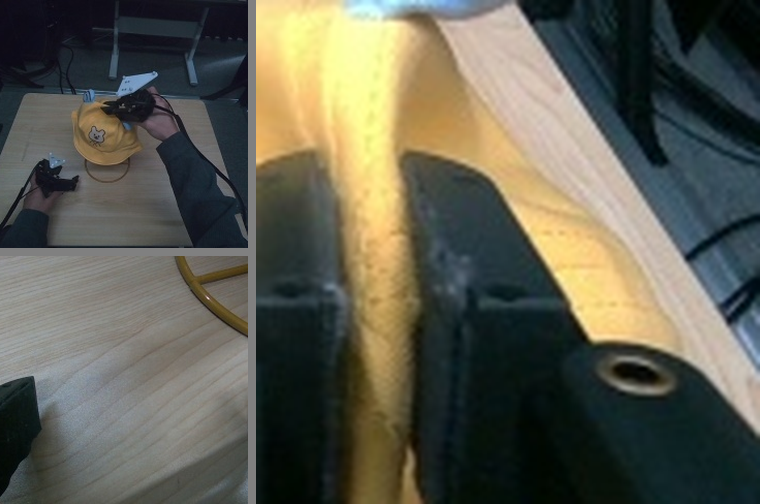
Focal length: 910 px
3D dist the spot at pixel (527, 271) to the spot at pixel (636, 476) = 1 inch.
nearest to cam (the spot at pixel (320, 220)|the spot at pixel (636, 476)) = The spot at pixel (636, 476).
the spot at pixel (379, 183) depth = 4 inches.
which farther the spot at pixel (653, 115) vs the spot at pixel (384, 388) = The spot at pixel (653, 115).
